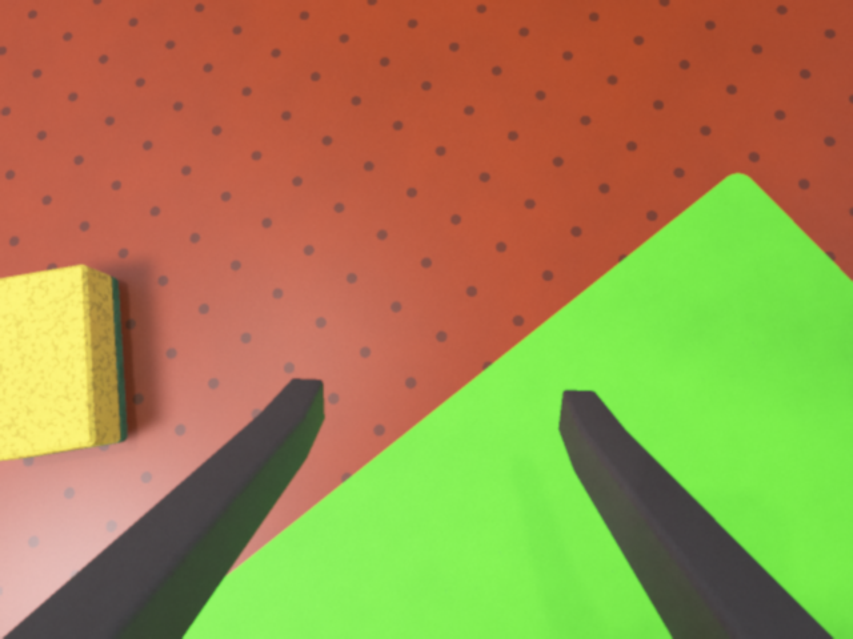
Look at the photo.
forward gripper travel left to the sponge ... 145 millimeters
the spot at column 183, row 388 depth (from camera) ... 310 millimeters
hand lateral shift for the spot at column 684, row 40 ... right by 141 millimeters
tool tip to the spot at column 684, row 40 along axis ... 266 millimeters
